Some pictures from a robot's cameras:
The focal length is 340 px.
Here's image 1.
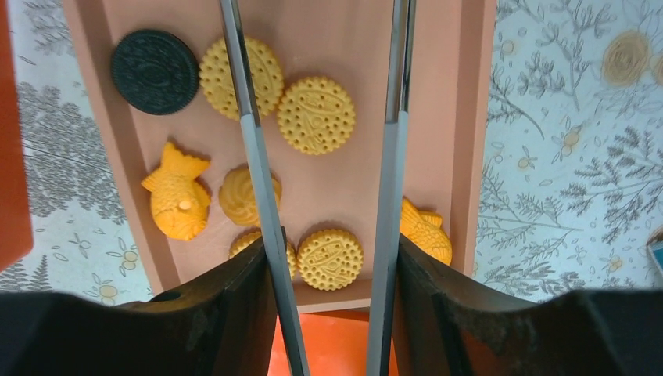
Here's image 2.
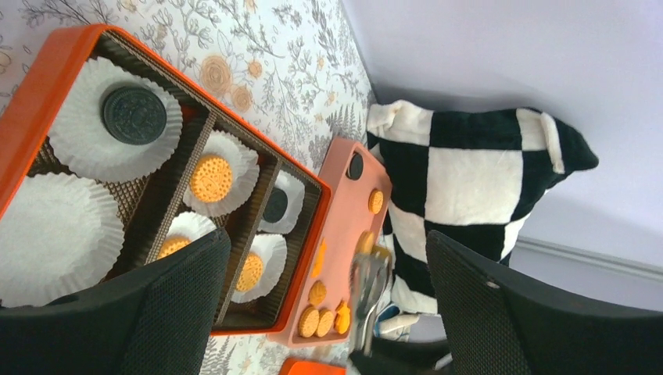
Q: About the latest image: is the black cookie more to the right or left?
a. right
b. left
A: b.
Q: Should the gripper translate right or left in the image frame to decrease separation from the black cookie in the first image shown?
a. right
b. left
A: b.
